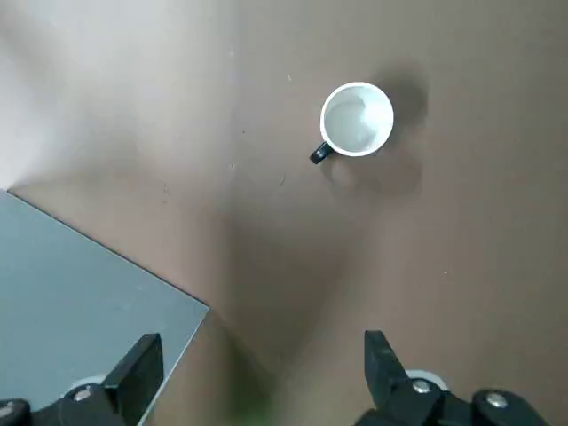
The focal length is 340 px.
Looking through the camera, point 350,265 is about 22 inches away.
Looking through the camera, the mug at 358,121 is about 21 inches away.
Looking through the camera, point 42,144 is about 22 inches away.
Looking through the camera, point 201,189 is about 22 inches away.
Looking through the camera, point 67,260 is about 19 inches away.
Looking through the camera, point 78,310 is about 16 inches away.
